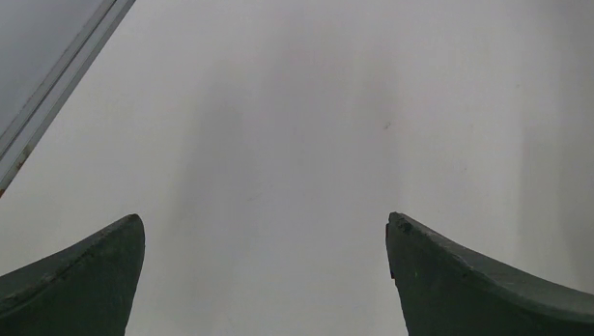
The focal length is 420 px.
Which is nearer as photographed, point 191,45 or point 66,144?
point 66,144

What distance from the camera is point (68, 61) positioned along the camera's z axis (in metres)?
0.364

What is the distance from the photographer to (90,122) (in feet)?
0.995

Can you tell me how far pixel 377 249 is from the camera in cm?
26.2

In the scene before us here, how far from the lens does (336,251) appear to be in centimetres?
25.9

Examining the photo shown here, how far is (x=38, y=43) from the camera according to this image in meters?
0.353

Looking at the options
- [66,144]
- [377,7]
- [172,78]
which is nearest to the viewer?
[66,144]

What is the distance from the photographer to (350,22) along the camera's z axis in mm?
383

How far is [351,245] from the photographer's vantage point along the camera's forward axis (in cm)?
26.2

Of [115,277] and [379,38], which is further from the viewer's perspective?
[379,38]

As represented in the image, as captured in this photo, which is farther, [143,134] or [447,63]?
[447,63]

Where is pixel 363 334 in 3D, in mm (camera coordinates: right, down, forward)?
(37, 93, 233)

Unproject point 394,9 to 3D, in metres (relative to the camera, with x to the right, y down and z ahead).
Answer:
(0.091, -0.149, 0.399)

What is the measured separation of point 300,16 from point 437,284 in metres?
0.325

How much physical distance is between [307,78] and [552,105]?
0.195 m

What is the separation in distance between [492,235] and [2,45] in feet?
1.280

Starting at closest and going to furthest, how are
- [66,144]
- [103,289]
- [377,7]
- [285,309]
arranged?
[103,289]
[285,309]
[66,144]
[377,7]

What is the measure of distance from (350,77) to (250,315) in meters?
0.205

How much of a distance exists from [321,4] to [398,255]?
316 mm

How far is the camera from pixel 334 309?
0.785ft

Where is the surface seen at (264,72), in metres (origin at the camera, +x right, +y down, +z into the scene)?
(-0.028, -0.078, 0.342)

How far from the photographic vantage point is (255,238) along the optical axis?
0.260 metres

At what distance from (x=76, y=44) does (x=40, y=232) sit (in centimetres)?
20.5
